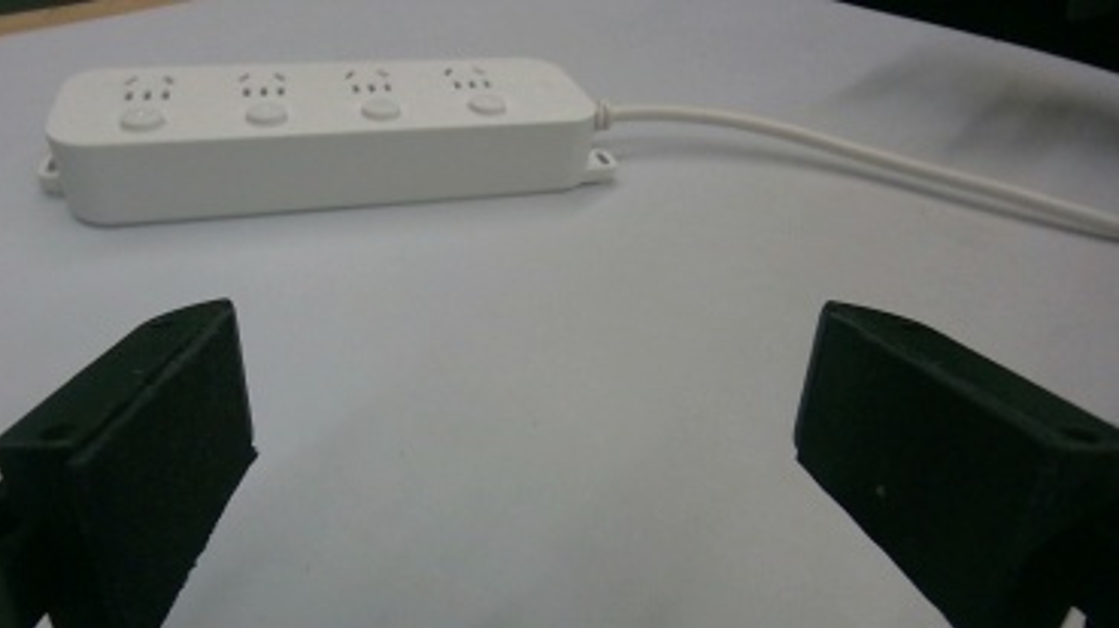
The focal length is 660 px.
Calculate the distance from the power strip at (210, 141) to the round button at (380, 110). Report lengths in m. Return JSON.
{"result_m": 0.062}

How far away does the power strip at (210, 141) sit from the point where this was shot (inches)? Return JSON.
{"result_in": 8.9}

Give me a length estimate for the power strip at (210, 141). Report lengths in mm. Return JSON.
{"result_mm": 194}

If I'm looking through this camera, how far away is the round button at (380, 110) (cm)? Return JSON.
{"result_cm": 24.7}

